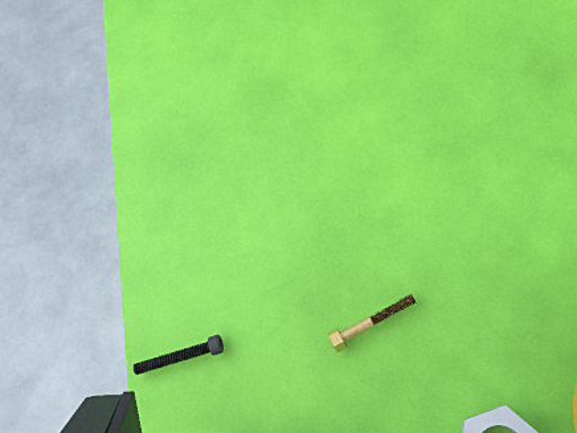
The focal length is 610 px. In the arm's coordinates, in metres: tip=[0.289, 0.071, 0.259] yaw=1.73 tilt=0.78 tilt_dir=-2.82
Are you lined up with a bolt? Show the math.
Bolt: pixel (367, 323)
Spot straight below the gripper: (406, 407)
Error right in the picture ≈ -0.015 m
Error up in the picture ≈ 0.038 m
Picture right, in the arm's axes = (cos(yaw), sin(yaw)) = (cos(1.73), sin(1.73)) = (-0.159, 0.987)
Picture up, in the arm's axes = (-sin(yaw), cos(yaw)) = (-0.987, -0.159)
Move = error right × picture right + error up × picture up = -0.015 × (-0.159, 0.987) + 0.038 × (-0.987, -0.159) = (-0.035, -0.021) m
Target = tip + move = (0.289, 0.071) + (-0.035, -0.021) = (0.254, 0.050) m
Length of the move = √((-0.035)² + (-0.021)²) = 0.041 m
Lined up (within 0.02 m)? 0.041 ≥ 0.02, so no
